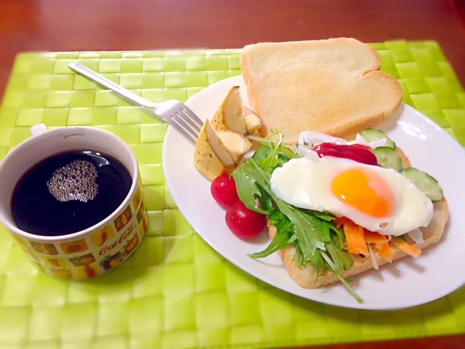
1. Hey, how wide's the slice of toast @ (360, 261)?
Somewhere near 10.9 centimeters.
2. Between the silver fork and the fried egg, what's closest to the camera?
I'd say the fried egg.
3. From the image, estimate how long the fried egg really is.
Probably 11.0 centimeters.
